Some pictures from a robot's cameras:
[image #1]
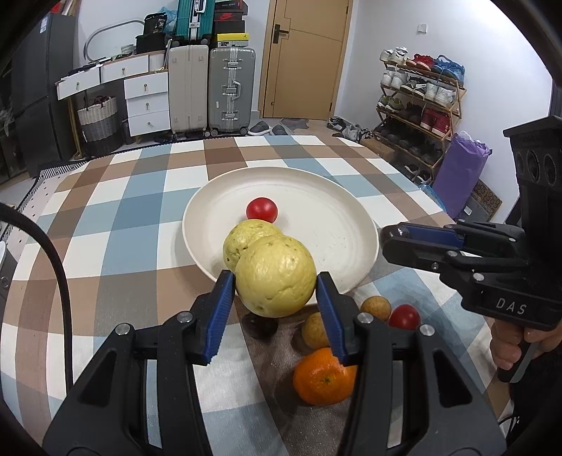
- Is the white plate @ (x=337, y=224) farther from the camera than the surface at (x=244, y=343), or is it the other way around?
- The white plate @ (x=337, y=224) is further.
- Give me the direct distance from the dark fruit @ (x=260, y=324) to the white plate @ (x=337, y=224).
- Approximately 14.9 centimetres.
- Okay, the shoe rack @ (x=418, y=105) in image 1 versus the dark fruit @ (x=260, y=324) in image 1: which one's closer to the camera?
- The dark fruit.
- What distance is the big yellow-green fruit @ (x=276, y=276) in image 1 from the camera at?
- Around 10.5 centimetres.
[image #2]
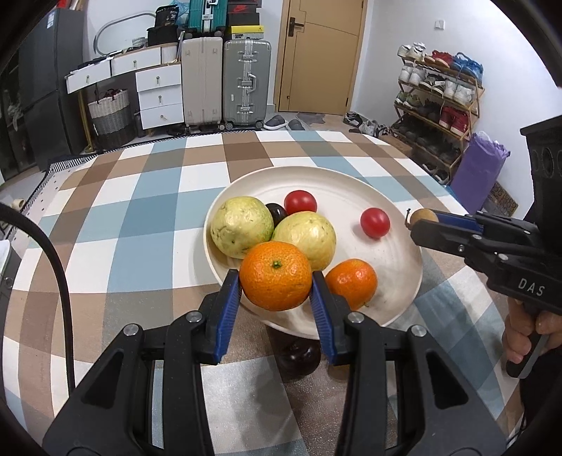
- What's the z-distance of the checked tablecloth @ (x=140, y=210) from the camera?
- The checked tablecloth @ (x=140, y=210) sits about 22.2 centimetres away.
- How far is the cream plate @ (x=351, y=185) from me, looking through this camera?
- Somewhere near 25.4 centimetres.
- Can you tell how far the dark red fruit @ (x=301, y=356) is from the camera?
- I'd say 12.2 centimetres.
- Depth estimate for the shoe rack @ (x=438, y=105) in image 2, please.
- I'd say 120.7 centimetres.
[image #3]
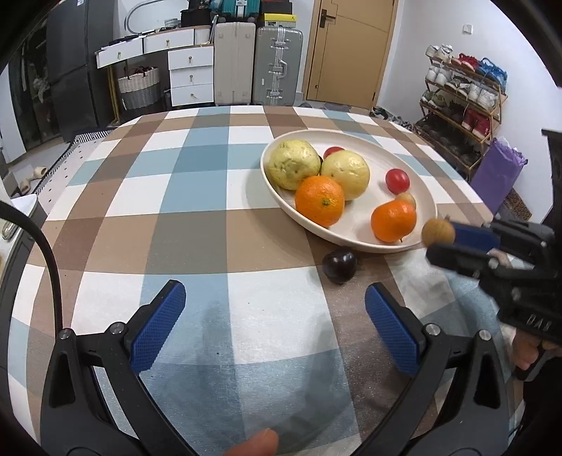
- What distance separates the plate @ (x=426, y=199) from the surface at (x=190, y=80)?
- Roughly 211.4 centimetres.
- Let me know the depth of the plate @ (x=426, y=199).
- 21.1 centimetres from the camera.
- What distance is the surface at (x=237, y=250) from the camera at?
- That's 17.2 centimetres.
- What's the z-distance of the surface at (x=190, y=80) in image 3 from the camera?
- Roughly 159.0 centimetres from the viewpoint.
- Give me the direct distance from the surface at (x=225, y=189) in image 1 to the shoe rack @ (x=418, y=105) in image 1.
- Looks like 196.2 centimetres.
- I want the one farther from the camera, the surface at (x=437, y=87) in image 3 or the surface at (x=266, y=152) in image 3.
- The surface at (x=437, y=87) in image 3 is the farther one.
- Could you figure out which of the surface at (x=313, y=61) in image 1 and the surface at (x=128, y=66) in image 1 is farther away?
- It's the surface at (x=313, y=61) in image 1.
